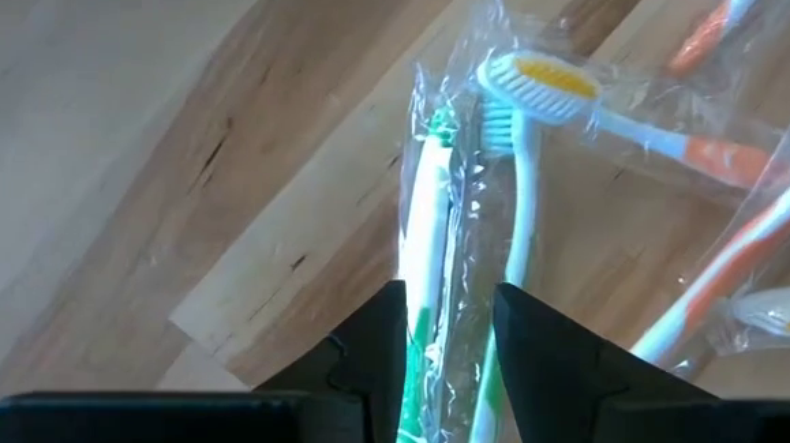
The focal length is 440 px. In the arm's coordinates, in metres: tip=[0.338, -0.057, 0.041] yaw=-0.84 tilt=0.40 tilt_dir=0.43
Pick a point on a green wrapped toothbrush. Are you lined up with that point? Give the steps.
Green wrapped toothbrush: at (425, 239)
Where the gripper would land: (433, 296)
Gap right in the image ≈ -0.002 m
Gap up in the image ≈ 0.017 m
Image right, in the arm's axes = (cos(yaw), sin(yaw)) = (cos(-0.84), sin(-0.84)) = (0.667, -0.745)
Image up, in the arm's axes = (-sin(yaw), cos(yaw)) = (0.745, 0.667)
Move = gap right × image right + gap up × image up = -0.002 × (0.667, -0.745) + 0.017 × (0.745, 0.667) = (0.011, 0.013) m
Goal = tip + move = (0.338, -0.057) + (0.011, 0.013) = (0.349, -0.044) m
Length of the move = √(0.011² + 0.013²) = 0.017 m
Lined up (within 0.02 m)? 0.017 < 0.02, so yes
